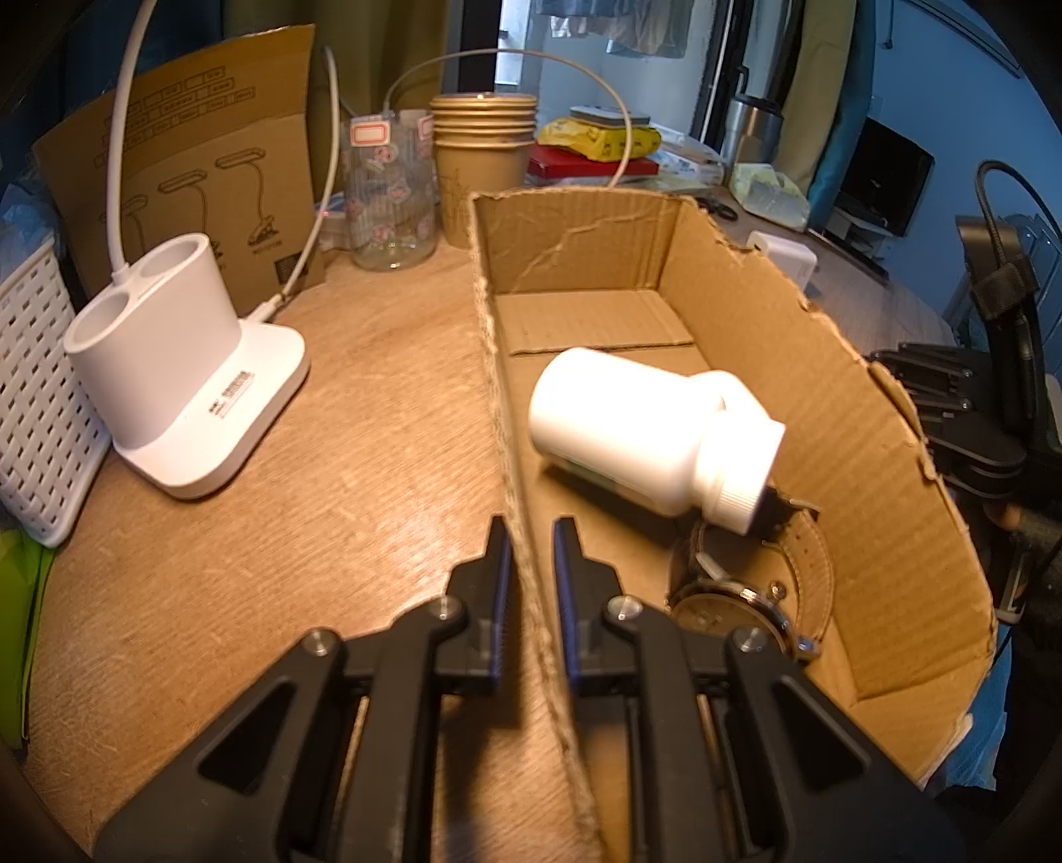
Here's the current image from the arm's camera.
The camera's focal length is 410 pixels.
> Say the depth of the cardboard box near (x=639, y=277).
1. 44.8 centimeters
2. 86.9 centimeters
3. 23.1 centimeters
3
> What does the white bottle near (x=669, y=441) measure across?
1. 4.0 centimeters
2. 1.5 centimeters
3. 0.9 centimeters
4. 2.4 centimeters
1
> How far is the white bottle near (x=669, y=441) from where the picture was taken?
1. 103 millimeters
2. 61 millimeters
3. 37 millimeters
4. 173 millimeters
1
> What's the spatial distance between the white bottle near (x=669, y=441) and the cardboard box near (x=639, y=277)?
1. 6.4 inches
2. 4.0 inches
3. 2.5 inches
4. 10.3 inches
1
